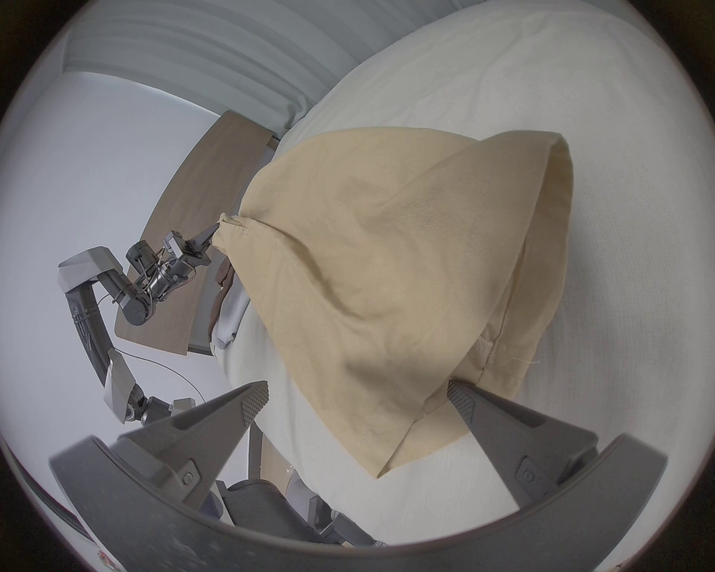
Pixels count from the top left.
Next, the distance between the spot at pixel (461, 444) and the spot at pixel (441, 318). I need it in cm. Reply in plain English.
The vector from the spot at pixel (461, 444) to the spot at pixel (441, 318) has a length of 8.3 cm.
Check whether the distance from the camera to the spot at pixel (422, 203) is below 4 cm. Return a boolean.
false
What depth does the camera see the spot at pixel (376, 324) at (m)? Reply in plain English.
In this image, the depth of the spot at pixel (376, 324) is roughly 0.118 m.
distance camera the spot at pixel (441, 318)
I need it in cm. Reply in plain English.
The z-distance from the camera to the spot at pixel (441, 318) is 8.9 cm.
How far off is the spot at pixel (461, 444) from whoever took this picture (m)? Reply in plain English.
From the lens, the spot at pixel (461, 444) is about 0.087 m away.
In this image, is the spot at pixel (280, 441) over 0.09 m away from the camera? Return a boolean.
true
